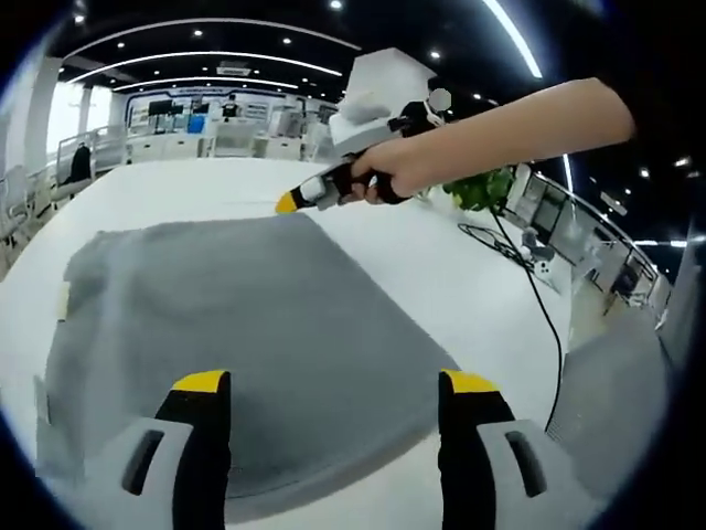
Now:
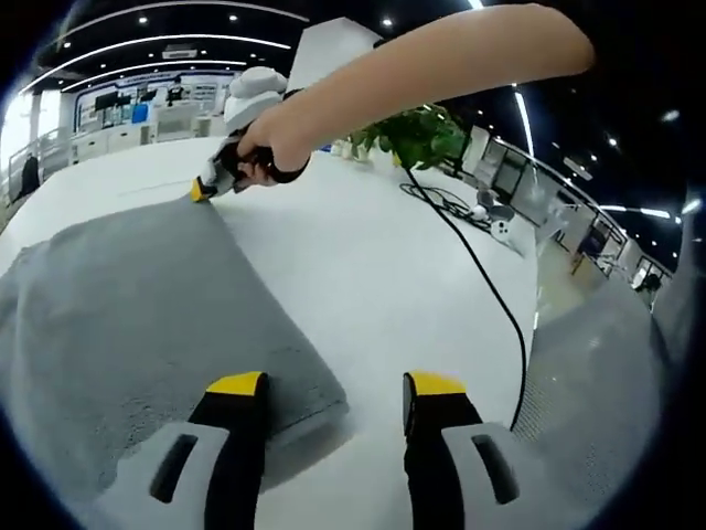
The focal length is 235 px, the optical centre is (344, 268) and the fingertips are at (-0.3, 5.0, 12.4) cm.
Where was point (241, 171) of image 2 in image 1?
[352, 190]
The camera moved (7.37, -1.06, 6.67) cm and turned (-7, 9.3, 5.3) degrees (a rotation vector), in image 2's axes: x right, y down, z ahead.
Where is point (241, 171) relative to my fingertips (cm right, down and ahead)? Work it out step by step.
Match in image 1: (352, 190)
Lens distortion: too large to triangulate
Depth by eye ≈ 22.6 cm
Right of the camera ≈ -11.4 cm
Down from the camera ≈ -10.7 cm
From the fingertips = (right, down, depth) - fingertips = (-11.4, -10.7, 22.6) - (-0.3, 5.0, 12.4) = (-11.1, -15.7, 10.2) cm
Would the fingertips close on that exact spot? no
